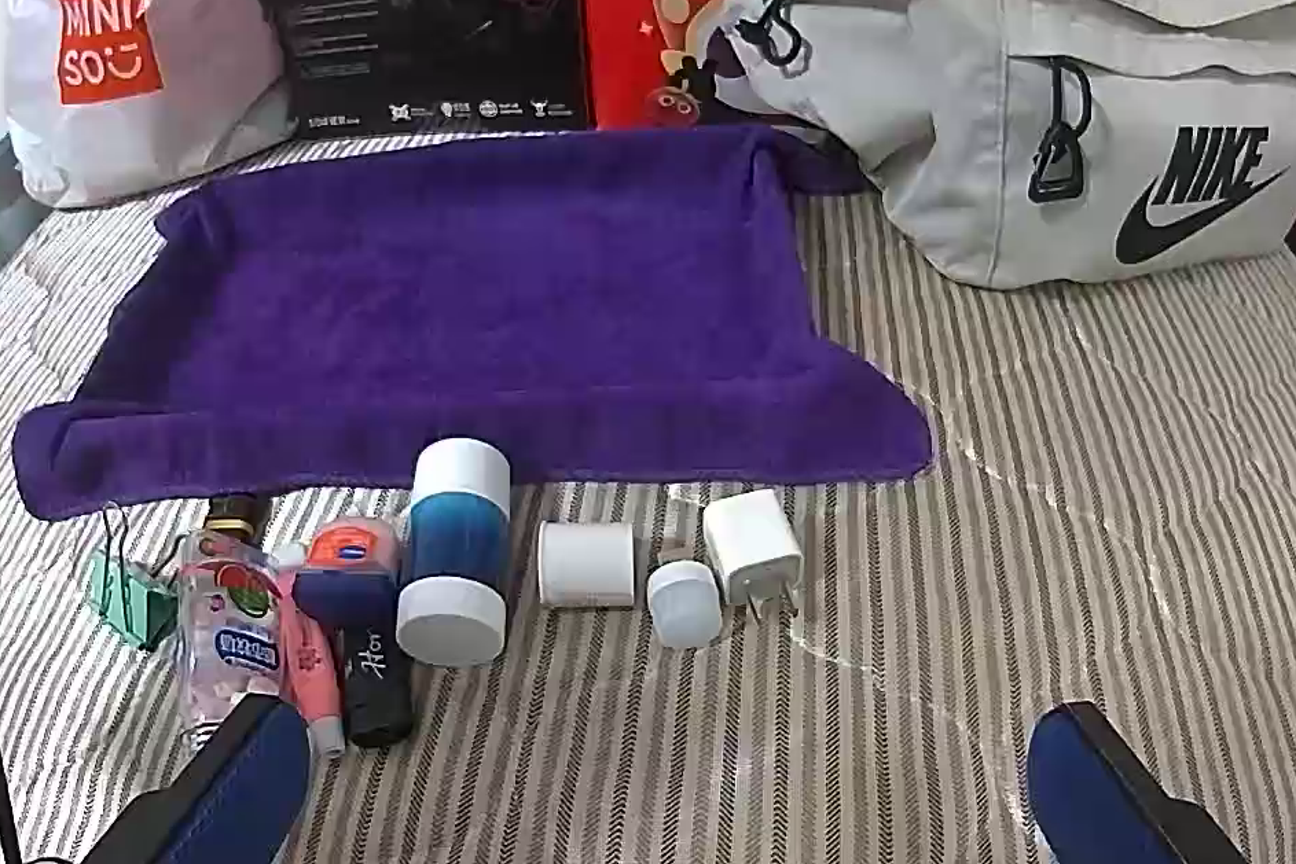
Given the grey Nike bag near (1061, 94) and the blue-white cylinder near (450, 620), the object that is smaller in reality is the blue-white cylinder.
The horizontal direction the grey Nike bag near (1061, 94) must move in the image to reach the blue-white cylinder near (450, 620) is left.
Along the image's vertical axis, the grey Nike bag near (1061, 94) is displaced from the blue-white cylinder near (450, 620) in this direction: up.
